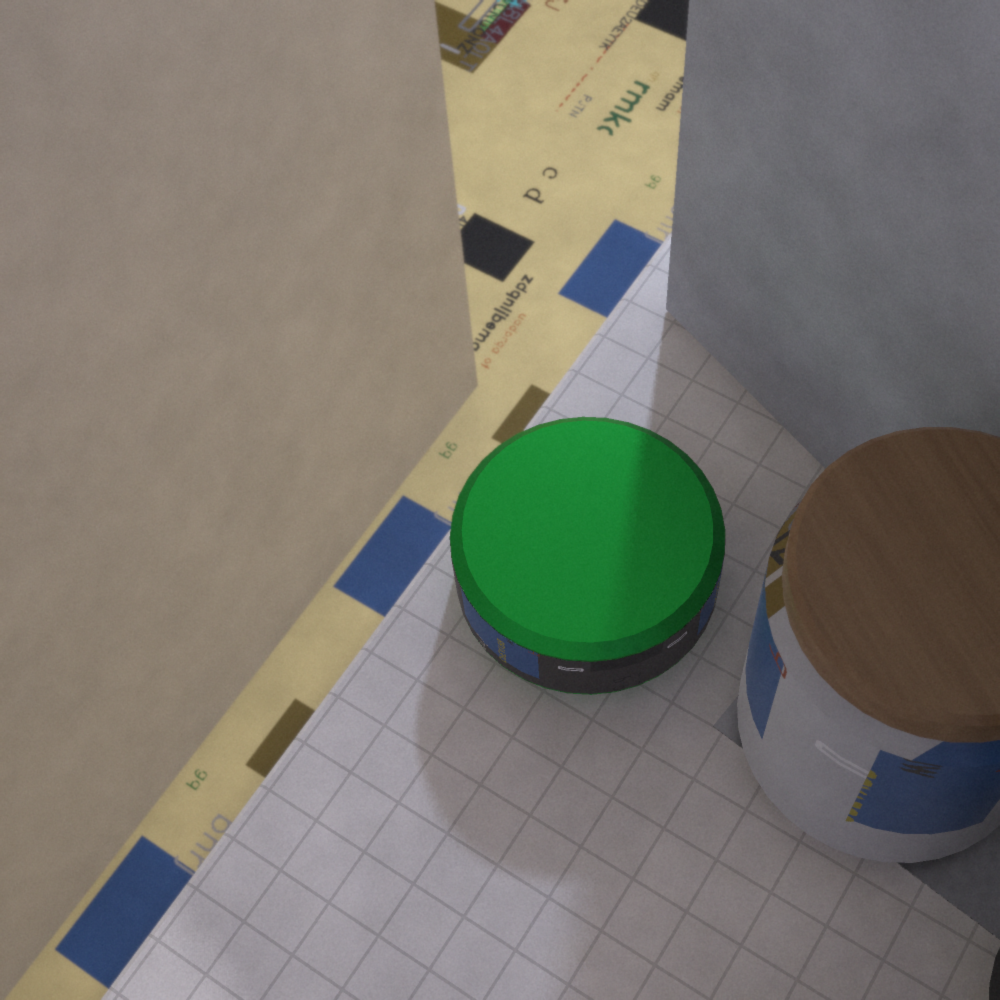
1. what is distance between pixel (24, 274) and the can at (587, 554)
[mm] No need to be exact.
379 millimeters
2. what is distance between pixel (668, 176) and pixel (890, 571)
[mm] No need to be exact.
1079 millimeters
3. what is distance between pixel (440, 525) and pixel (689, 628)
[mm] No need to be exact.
783 millimeters
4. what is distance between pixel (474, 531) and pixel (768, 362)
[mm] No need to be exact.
117 millimeters
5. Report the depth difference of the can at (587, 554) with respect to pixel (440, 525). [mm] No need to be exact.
-773 millimeters
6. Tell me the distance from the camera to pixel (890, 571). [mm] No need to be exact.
371 millimeters
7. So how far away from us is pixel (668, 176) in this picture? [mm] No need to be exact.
1401 millimeters
